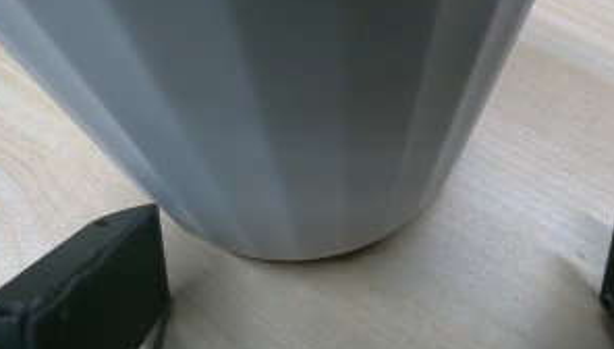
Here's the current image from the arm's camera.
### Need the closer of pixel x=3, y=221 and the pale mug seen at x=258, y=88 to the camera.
pale mug seen at x=258, y=88

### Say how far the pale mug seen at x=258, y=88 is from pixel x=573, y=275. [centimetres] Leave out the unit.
8.6

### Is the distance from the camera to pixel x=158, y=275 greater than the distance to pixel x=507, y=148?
no

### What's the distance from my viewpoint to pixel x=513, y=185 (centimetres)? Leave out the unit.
10.7

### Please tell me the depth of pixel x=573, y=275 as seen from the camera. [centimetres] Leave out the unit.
9.6

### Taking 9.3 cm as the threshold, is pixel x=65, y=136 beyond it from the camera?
yes

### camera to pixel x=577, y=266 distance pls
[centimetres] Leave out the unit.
9.7

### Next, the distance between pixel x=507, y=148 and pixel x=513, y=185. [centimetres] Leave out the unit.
1.1

